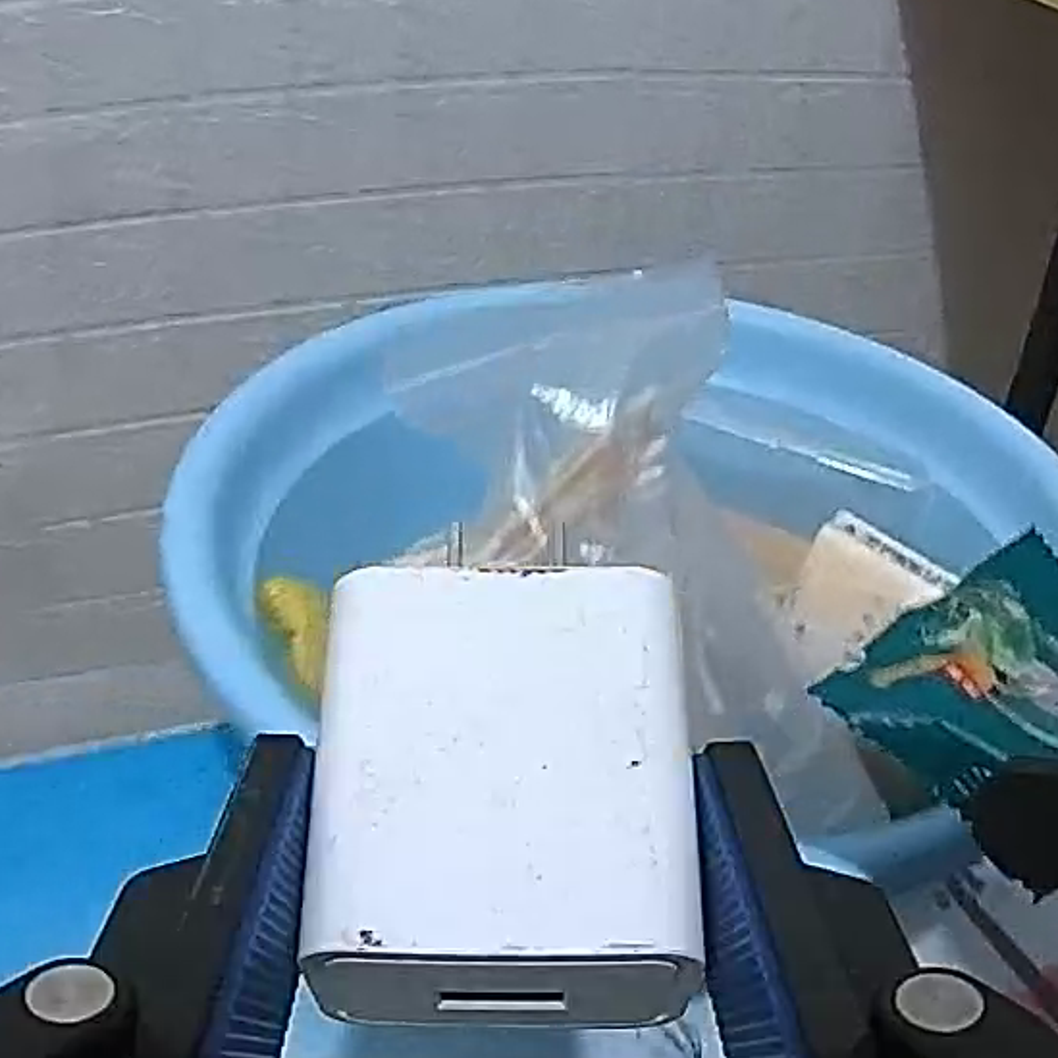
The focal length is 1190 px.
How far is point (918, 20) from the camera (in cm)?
80.0
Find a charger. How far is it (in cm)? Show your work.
Pixel: (503, 839)
Edges: (313, 796), (694, 796)
Apparent size = 694 - 313 = 381 px
Actual size ≈ 3.6 cm
Distance from the camera = focal length * actual size / apparent size = 1190 * 3.6 / 381 = 11.2 cm
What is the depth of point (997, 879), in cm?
30.5
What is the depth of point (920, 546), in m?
0.35
